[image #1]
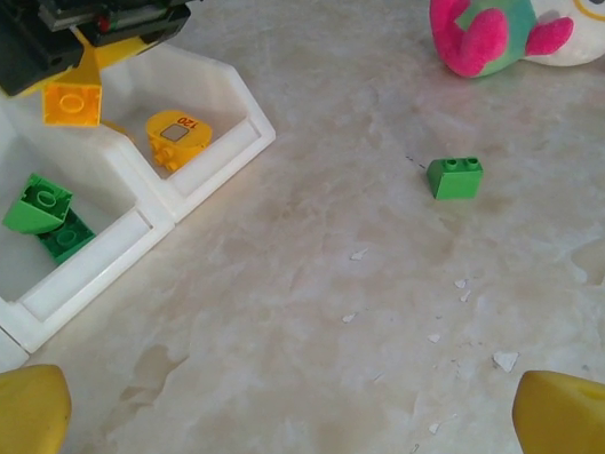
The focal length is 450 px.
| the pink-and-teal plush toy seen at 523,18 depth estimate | 0.44 m |
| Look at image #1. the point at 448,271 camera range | 0.32 m |
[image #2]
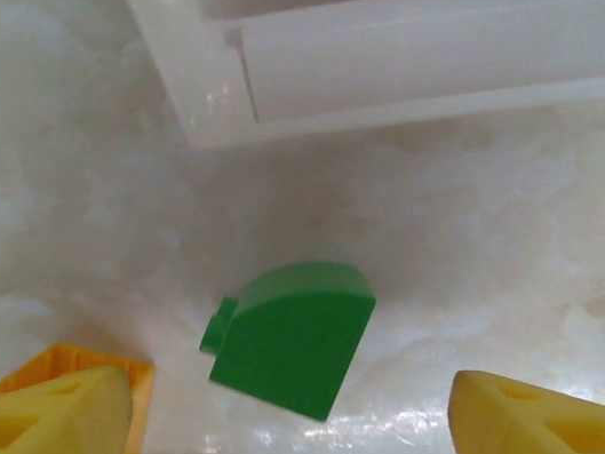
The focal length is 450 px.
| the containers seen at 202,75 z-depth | 0.08 m |
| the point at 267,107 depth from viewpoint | 0.09 m |
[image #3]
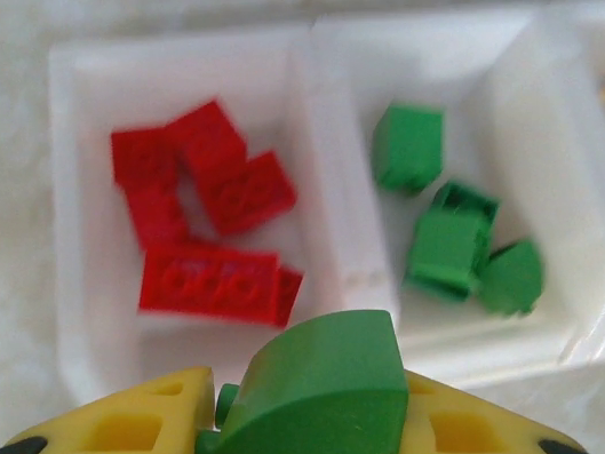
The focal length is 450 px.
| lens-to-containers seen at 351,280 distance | 0.18 m |
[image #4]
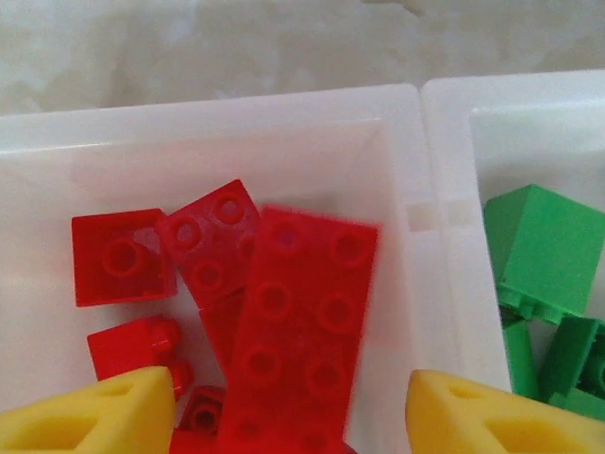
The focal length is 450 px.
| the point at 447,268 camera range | 0.11 m |
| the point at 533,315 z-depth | 0.16 m |
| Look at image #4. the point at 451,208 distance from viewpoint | 0.11 m |
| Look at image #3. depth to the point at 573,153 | 0.21 m |
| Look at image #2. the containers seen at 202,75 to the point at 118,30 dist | 0.06 m |
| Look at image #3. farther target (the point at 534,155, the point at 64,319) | the point at 534,155 |
